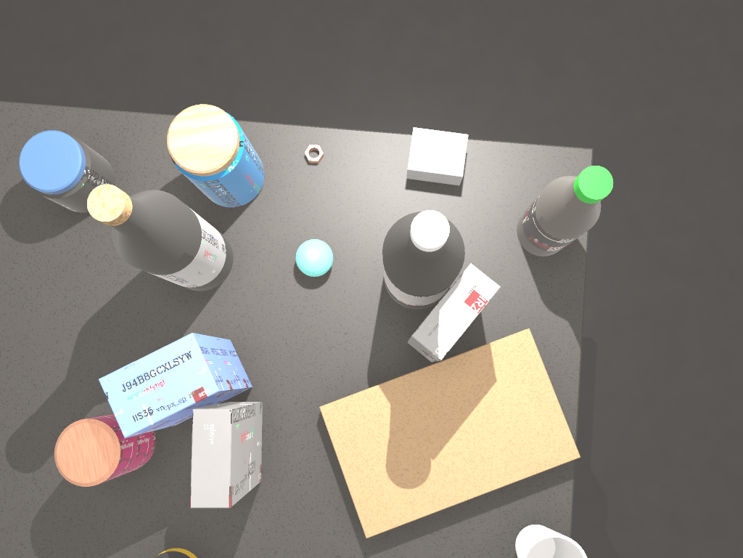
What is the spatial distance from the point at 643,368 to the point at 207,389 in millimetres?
1236

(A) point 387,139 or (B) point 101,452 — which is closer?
(B) point 101,452

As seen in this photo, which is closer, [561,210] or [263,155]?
[561,210]

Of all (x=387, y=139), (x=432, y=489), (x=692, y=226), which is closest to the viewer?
(x=432, y=489)

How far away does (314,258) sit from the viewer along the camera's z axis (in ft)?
2.772

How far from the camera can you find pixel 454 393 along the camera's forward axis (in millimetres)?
833

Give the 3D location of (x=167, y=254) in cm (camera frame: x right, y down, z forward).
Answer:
(-18.5, -2.2, 69.0)

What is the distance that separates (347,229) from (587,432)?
1.001 metres

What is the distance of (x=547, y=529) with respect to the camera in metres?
0.797

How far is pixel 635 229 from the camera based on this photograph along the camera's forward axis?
1713 millimetres

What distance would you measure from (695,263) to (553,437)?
3.424ft

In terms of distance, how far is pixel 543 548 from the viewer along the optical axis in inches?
33.03

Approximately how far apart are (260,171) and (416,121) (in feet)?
3.119

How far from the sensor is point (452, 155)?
0.855 meters

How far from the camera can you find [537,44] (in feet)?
5.808

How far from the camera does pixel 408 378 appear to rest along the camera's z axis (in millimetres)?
836

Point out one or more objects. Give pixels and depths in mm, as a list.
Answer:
- jar [215,155]: 749 mm

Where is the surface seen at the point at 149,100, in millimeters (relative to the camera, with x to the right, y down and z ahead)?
(-521, -418, 1777)
